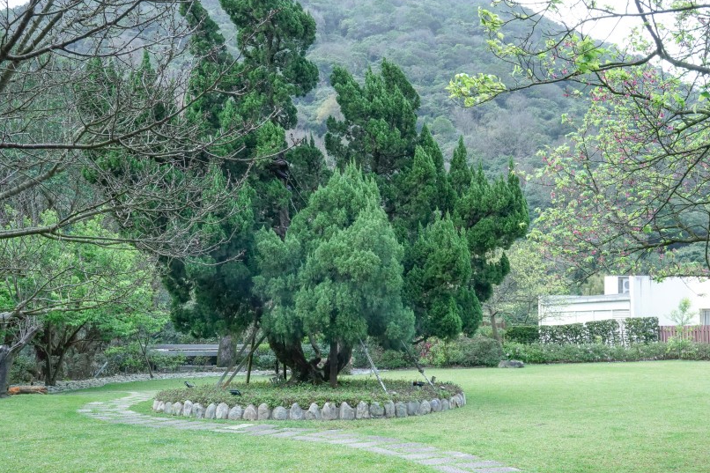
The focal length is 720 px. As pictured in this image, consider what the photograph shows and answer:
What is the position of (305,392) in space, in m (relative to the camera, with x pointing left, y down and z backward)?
(0.87, 2.72, -12.54)

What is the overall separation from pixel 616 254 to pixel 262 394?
24.3ft

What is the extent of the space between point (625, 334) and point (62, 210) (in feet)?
94.4

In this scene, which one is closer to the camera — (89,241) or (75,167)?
(89,241)

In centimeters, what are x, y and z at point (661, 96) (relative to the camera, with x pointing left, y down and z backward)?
(-225, -103, -529)

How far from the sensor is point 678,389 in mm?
15566

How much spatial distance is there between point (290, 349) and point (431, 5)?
60641mm

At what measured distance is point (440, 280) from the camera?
13.1 meters

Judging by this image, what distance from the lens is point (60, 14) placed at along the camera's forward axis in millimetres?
3303

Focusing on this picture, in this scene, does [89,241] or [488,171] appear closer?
[89,241]

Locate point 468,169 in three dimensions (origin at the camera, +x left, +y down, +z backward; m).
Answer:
(-2.41, -1.42, -15.36)

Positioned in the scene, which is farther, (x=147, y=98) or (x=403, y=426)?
(x=403, y=426)

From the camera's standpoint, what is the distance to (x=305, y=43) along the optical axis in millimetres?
14714

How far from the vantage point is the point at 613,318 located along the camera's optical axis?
1396 inches

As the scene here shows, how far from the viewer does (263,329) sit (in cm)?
1296

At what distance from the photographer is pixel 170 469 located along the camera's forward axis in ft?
24.3

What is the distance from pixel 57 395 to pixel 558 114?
3214cm

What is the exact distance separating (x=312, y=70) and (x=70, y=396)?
922 cm

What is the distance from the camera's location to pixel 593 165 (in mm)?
15144

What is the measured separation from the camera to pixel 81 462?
26.0 ft

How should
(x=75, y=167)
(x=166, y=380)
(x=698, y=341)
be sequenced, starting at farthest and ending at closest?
(x=698, y=341), (x=166, y=380), (x=75, y=167)

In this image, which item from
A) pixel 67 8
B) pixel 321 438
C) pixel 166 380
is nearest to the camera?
pixel 67 8

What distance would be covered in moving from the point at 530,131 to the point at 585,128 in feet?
113
